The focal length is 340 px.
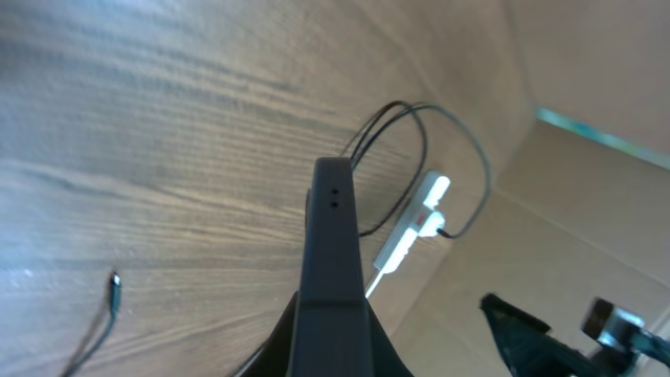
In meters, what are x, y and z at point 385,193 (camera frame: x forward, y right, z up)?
(0.530, 0.077, -0.006)

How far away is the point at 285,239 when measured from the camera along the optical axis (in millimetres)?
418

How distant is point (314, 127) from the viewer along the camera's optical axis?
354mm

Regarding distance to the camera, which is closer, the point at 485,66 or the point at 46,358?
the point at 46,358

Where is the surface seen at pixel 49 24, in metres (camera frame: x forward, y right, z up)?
(0.181, -0.154, 0.088)

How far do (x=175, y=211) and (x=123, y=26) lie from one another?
5.82 inches

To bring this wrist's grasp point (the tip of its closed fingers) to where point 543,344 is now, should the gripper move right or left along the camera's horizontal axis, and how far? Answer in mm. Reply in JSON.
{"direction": "right", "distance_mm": 194}

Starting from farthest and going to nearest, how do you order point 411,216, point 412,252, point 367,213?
point 412,252 > point 411,216 > point 367,213

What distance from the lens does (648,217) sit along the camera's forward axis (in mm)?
718

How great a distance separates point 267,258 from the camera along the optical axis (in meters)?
0.412

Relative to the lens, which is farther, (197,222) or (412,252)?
(412,252)

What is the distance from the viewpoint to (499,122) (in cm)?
70.4

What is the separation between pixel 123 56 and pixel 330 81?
0.594 ft

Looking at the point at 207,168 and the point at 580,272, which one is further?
the point at 580,272

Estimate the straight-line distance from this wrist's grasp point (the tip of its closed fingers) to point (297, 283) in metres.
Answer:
0.412

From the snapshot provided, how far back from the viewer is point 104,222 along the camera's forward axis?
0.255m

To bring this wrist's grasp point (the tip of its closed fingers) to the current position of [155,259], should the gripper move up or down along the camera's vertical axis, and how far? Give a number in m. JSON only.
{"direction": "down", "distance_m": 0.029}

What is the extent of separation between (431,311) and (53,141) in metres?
0.937

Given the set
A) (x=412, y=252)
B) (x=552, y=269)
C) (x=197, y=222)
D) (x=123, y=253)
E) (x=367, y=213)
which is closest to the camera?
(x=123, y=253)

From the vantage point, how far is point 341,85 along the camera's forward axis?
0.349 meters

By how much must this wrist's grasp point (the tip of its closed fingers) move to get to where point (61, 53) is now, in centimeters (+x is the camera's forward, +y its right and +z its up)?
(9.5, -15.4, 11.0)

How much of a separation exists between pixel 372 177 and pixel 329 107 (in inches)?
6.10

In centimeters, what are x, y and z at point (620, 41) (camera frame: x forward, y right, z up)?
(43.5, 36.7, 19.1)

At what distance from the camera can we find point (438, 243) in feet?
2.767

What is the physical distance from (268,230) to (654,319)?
81.6 cm

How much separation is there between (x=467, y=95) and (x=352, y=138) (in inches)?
10.08

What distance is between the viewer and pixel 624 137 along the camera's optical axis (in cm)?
70.3
